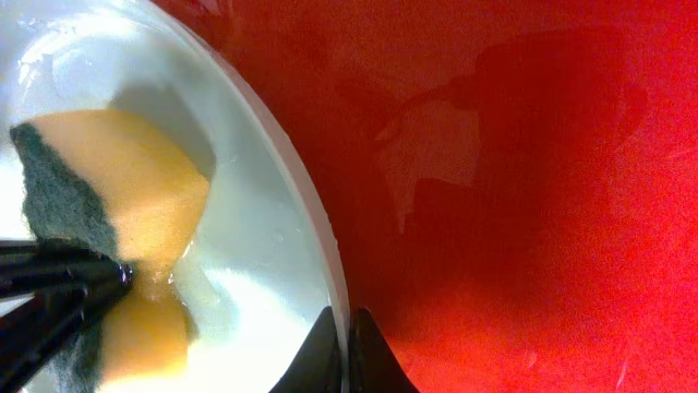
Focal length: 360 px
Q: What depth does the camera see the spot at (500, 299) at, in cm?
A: 8.6cm.
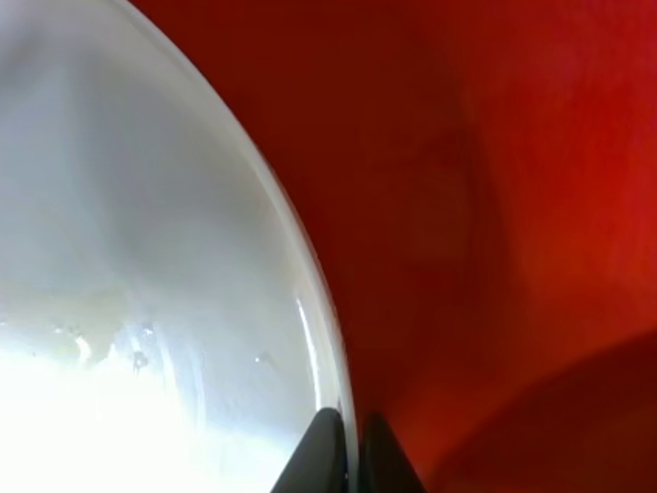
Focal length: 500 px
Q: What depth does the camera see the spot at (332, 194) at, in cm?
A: 9.7cm.
